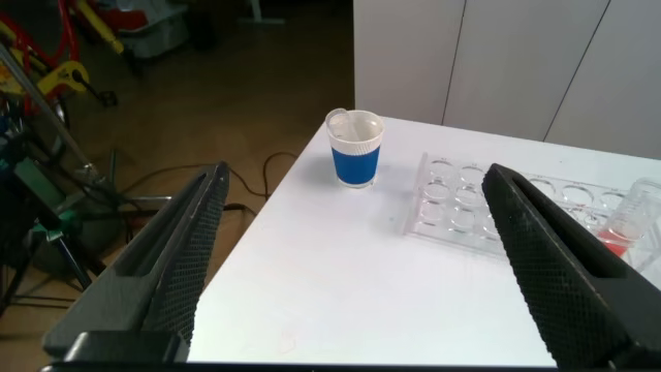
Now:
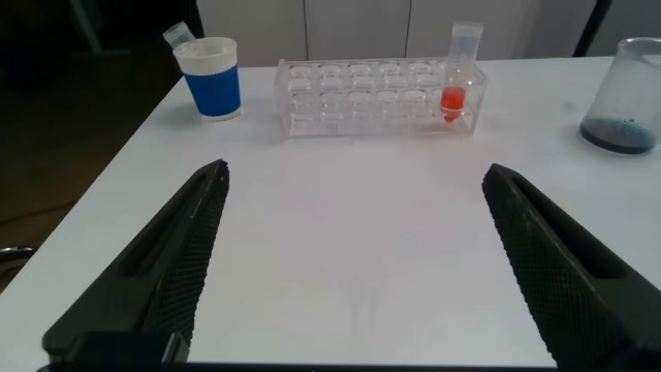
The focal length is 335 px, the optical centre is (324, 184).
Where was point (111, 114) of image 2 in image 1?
[258, 84]
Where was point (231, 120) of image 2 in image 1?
[364, 189]
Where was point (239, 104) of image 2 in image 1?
[373, 176]
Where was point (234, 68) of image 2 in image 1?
[376, 150]
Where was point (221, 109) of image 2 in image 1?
[356, 179]
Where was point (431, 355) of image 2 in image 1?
out of view
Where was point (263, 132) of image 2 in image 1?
[390, 215]
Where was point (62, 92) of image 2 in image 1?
[225, 56]
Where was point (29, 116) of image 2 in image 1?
[199, 75]
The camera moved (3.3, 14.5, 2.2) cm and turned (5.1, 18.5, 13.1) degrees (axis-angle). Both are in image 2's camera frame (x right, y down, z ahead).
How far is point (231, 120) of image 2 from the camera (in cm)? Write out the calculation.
Match in image 1: (364, 189)
Lens distortion: small
Corrected for the turn = (364, 189) rotated by (-5.1, -18.5, -13.1) degrees = (259, 222)
Shift in y = 222 − 120 = 102 px
Pixels from centre = 222 − 184 = 38 px
Depth = (focal length × move down − pixels from centre × move ahead) / shift = (335 × 14.5 − 38 × 2.2) / 102 = (4857.5 − 83.6) / 102 = 4773.9 / 102 = 46.8 cm
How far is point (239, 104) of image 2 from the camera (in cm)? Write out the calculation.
Match in image 1: (373, 176)
Lens distortion: small
Corrected for the turn = (373, 176) rotated by (-5.1, -18.5, -13.1) degrees = (265, 207)
Shift in y = 207 − 104 = 103 px
Pixels from centre = 207 − 184 = 23 px
Depth = (focal length × move down − pixels from centre × move ahead) / shift = (335 × 14.5 − 23 × 2.2) / 103 = (4857.5 − 50.6) / 103 = 4806.9 / 103 = 46.7 cm
